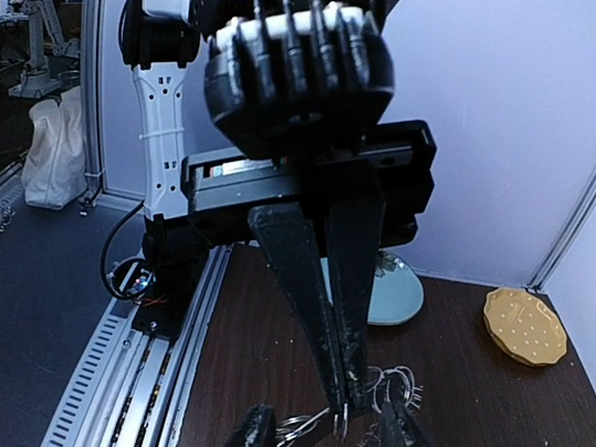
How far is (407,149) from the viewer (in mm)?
139

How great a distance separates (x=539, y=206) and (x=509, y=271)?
0.18 meters

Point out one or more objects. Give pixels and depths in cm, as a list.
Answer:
- yellow dotted disc [525,324]: 61.4 cm

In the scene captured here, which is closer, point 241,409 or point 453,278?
point 241,409

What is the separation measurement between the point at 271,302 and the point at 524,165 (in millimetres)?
535

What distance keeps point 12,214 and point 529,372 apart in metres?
1.01

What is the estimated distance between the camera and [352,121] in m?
0.08

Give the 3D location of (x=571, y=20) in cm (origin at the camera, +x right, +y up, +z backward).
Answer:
(46.1, 34.9, -45.5)

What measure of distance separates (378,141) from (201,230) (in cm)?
7.6

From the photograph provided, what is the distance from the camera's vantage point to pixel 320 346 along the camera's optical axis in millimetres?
123

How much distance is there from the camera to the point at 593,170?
611 millimetres

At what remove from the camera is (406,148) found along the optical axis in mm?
139

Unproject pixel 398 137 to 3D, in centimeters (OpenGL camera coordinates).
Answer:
(3.9, 3.3, -13.9)

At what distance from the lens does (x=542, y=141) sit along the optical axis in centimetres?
59.3

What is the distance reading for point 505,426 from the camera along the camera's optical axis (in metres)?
0.44

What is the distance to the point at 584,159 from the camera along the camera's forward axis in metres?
0.60

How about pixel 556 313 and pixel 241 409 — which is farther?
pixel 556 313

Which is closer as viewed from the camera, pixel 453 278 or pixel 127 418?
pixel 127 418
